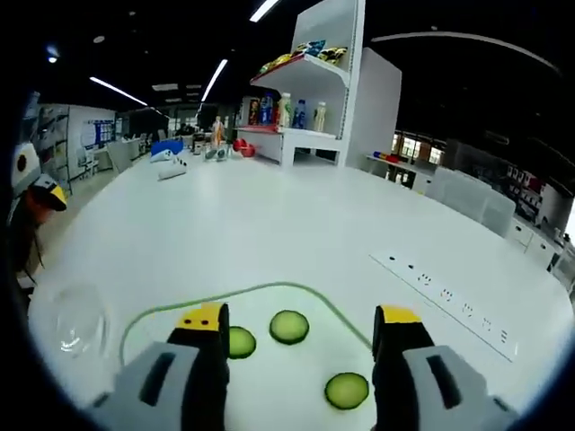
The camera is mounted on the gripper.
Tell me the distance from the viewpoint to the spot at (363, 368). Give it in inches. Approx. 4 inches
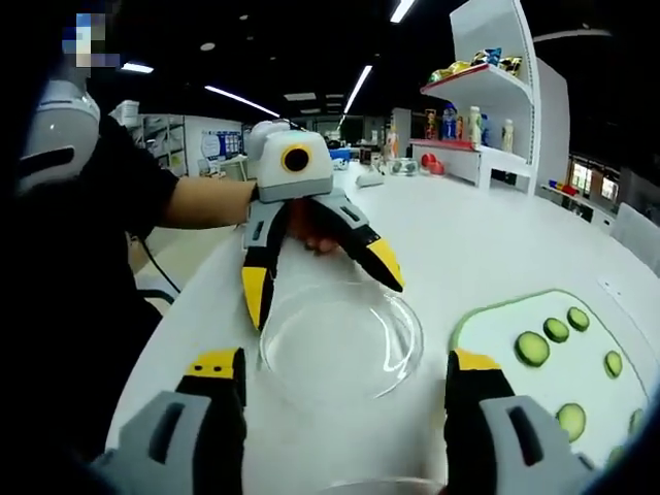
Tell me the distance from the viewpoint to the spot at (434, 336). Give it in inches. Approx. 6 inches
